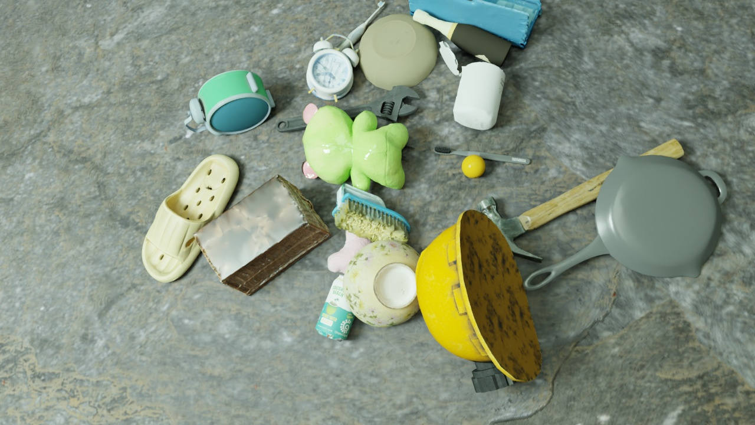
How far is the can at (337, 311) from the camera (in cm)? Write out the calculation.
Edges: (342, 275), (319, 334)
True size parallel to the image plane ~ 10.5 cm
Size in the image = sqrt((342 - 319)**2 + (334 - 275)**2) = 63 px
Focal length ~ 540 px
Depth = focal length * true size / size in the image = 540 * 10.5 / 63 = 90.0 cm
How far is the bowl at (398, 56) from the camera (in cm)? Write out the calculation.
Edges: (359, 51), (437, 51)
True size parallel to the image plane ~ 14.6 cm
Size in the image = 437 - 359 = 78 px
Depth = focal length * true size / size in the image = 540 * 14.6 / 78 = 101.1 cm
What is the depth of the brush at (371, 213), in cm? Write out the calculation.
Edges: (333, 209), (408, 239)
True size parallel to the image plane ~ 13.6 cm
Size in the image = sqrt((408 - 333)**2 + (239 - 209)**2) = 81 px
Depth = focal length * true size / size in the image = 540 * 13.6 / 81 = 90.7 cm
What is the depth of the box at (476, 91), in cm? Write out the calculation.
Edges: (446, 42), (464, 126)
True size parallel to the image plane ~ 15.0 cm
Size in the image = sqrt((464 - 446)**2 + (126 - 42)**2) = 86 px
Depth = focal length * true size / size in the image = 540 * 15.0 / 86 = 94.2 cm
